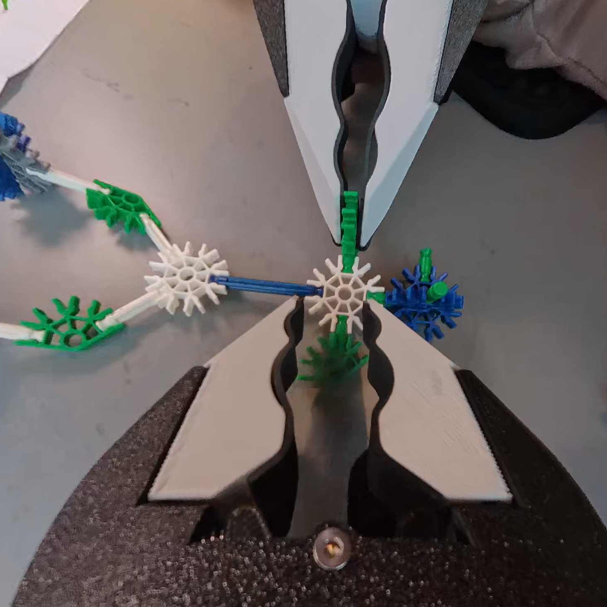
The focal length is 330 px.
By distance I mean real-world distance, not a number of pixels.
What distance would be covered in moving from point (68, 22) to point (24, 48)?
3.4 centimetres

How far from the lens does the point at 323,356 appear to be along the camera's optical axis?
0.512 feet

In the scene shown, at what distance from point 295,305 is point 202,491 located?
0.075 meters

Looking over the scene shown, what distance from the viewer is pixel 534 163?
23.1 centimetres

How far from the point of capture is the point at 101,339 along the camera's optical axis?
15.7cm

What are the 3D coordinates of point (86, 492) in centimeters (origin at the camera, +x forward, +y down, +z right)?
(6.5, 3.7, -4.1)

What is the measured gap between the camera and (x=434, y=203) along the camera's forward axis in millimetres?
209

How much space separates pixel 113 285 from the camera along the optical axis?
17.4 centimetres

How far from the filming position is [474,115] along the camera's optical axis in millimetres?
246

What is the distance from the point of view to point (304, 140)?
154 mm

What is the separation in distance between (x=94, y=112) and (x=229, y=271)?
0.127m

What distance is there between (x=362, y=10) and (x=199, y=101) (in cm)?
11.3

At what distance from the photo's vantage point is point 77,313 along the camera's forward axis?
166 millimetres

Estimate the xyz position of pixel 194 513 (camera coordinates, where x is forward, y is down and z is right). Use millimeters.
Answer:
(59, 39, -19)

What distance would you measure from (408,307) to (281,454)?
0.351 feet

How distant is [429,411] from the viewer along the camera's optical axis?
76 millimetres

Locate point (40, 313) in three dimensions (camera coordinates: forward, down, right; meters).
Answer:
(0.155, 0.006, -0.110)

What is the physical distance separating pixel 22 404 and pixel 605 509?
0.270 meters
